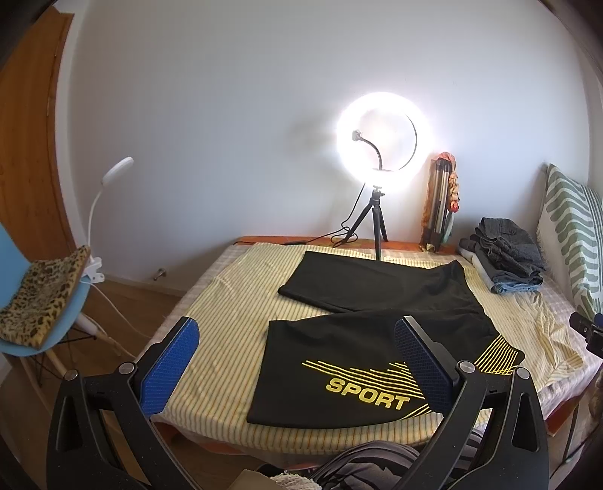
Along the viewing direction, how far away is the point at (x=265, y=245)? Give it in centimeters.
I'd say 68.5 cm.
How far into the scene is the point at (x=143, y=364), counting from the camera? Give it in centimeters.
The point at (x=143, y=364) sits about 6.6 cm away.
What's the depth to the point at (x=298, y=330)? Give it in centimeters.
Its depth is about 35.3 cm.
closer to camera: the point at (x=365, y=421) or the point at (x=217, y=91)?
The point at (x=365, y=421), it seems.
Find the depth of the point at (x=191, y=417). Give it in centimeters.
Looks like 22.1 cm.
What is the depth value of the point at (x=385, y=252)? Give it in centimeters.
Around 61.1 cm.
